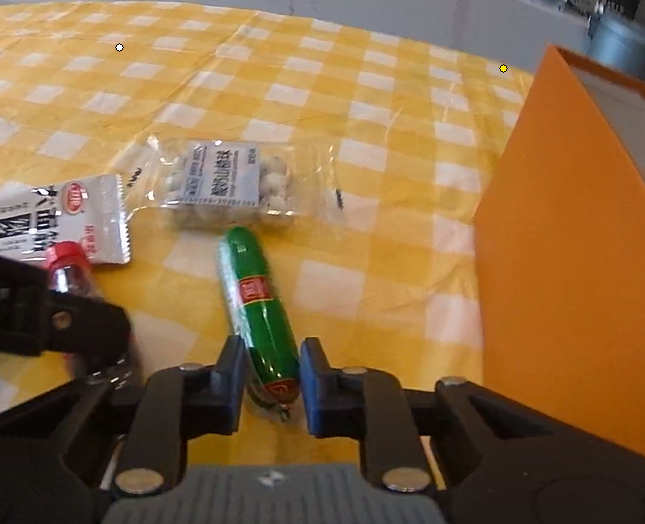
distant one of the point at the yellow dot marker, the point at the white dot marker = point at the yellow dot marker
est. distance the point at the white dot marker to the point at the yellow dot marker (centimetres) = 38.9
